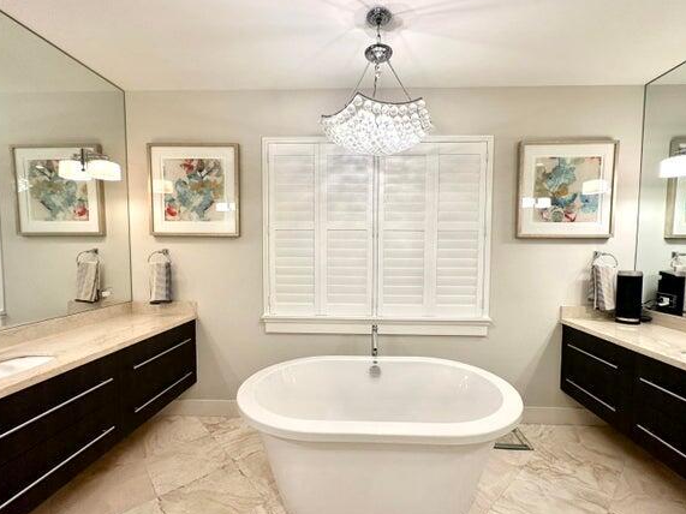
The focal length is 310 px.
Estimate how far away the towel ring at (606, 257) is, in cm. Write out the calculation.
Edge pixels: (592, 258), (618, 261)
Real size ≈ 20.3 cm
Apparent size = sqrt((618 - 592)^2 + (261 - 258)^2) = 26 px
Depth = focal length * real size / apparent size = 310 * 20.3 / 26 = 242.0 cm
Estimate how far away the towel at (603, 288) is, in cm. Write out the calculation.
Edge pixels: (605, 265), (601, 311)
Real size ≈ 35.9 cm
Apparent size = sqrt((605 - 601)^2 + (311 - 265)^2) = 46 px
Depth = focal length * real size / apparent size = 310 * 35.9 / 46 = 241.9 cm
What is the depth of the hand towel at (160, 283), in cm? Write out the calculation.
Edge pixels: (163, 257), (163, 302)
Real size ≈ 37.1 cm
Apparent size = 302 - 257 = 45 px
Depth = focal length * real size / apparent size = 310 * 37.1 / 45 = 255.6 cm
